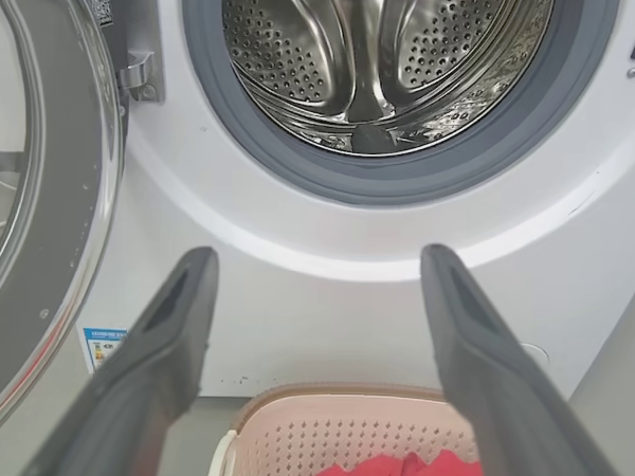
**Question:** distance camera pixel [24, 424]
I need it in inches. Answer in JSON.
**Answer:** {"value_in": 24.7}

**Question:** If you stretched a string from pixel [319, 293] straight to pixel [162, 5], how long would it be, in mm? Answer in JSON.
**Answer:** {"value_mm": 306}

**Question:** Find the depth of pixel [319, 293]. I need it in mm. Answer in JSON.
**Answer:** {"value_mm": 545}

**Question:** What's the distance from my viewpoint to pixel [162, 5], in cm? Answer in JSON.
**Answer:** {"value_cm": 39.3}

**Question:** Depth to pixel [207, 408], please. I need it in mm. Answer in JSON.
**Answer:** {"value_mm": 661}

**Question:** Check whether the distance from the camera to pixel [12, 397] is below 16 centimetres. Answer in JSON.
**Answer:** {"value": false}

